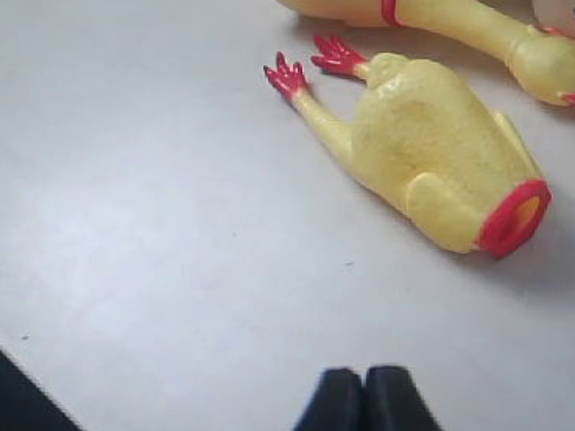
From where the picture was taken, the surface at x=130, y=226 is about 498 millimetres away.
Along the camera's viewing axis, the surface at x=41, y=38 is 638 millimetres out.
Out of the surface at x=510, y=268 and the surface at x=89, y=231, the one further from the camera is the surface at x=89, y=231.
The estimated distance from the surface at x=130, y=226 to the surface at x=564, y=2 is 312 millimetres.
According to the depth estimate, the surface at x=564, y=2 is 481 millimetres from the camera.
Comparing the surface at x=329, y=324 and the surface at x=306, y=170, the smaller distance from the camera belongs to the surface at x=329, y=324.
